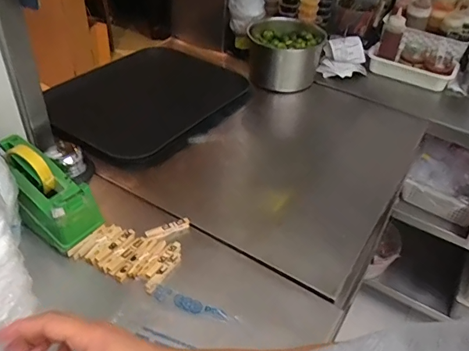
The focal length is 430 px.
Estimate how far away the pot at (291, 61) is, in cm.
111.1
